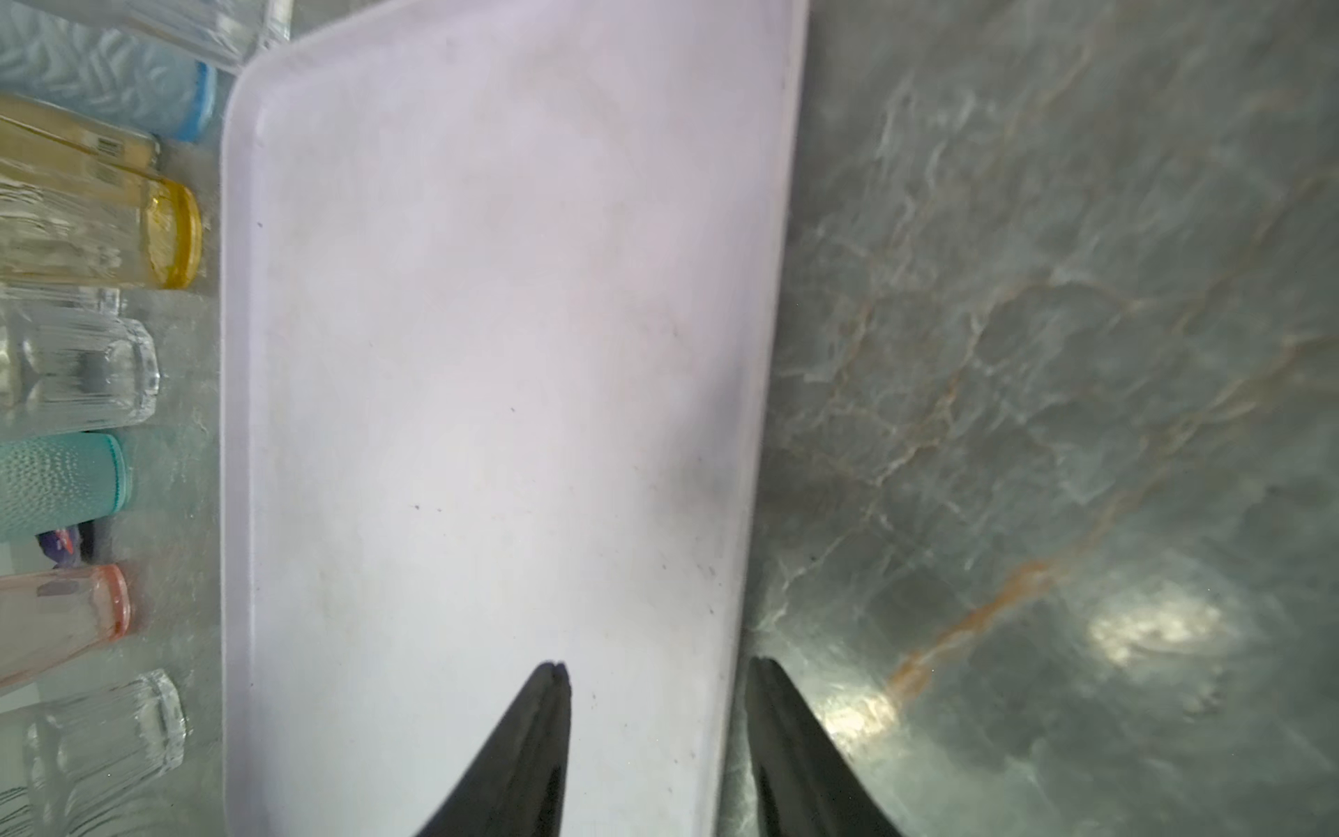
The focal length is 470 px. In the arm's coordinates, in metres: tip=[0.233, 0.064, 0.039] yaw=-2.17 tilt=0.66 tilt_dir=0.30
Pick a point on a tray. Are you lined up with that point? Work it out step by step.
Tray: at (504, 178)
Where the gripper would land, going straight down: (718, 607)
Gap right in the image ≈ -0.075 m
Gap up in the image ≈ 0.117 m
Image right, in the arm's axes = (cos(yaw), sin(yaw)) = (cos(-2.17), sin(-2.17)) = (-0.564, -0.826)
Image up, in the arm's axes = (-sin(yaw), cos(yaw)) = (0.826, -0.564)
Move = gap right × image right + gap up × image up = -0.075 × (-0.564, -0.826) + 0.117 × (0.826, -0.564) = (0.139, -0.004) m
New position = tip + move = (0.233, 0.064) + (0.139, -0.004) = (0.372, 0.060) m
Length of the move = √(0.139² + (-0.004)²) = 0.139 m
Lined up (within 0.02 m)? 0.139 ≥ 0.02, so no
